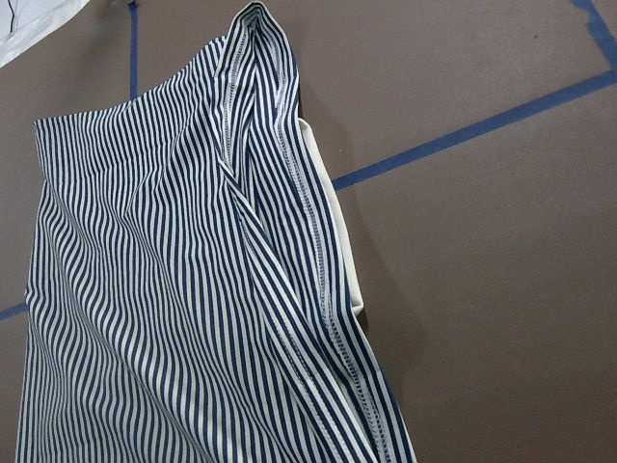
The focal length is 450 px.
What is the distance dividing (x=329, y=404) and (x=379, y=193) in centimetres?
14.5

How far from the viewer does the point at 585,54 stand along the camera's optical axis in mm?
286

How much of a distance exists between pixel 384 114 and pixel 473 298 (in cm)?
15.3

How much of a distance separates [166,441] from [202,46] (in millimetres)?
375

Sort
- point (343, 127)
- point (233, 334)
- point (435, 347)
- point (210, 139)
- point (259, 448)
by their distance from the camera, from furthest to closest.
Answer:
1. point (210, 139)
2. point (343, 127)
3. point (233, 334)
4. point (259, 448)
5. point (435, 347)

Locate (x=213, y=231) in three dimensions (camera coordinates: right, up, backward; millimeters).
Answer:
(-77, -2, -358)

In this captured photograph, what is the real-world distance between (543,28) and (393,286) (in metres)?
0.205

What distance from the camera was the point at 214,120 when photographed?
14.85 inches

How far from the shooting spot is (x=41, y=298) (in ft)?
1.401

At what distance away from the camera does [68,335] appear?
1.307ft

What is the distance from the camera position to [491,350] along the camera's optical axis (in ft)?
0.831

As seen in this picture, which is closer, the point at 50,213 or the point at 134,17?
the point at 50,213

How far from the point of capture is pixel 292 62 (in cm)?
38.9

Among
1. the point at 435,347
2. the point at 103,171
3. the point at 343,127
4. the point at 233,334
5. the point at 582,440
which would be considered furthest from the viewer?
the point at 103,171

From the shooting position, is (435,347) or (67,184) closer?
(435,347)

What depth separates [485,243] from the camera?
0.898ft

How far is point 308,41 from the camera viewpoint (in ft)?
1.319

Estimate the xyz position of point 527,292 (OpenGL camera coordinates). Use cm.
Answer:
(12.5, -3.6, -25.5)

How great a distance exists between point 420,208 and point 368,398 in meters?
0.126

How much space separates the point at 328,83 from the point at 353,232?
139 mm

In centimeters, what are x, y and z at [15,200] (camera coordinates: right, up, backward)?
(-34.4, 3.5, -52.1)

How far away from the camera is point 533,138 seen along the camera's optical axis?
282 millimetres

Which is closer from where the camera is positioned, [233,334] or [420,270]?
[420,270]
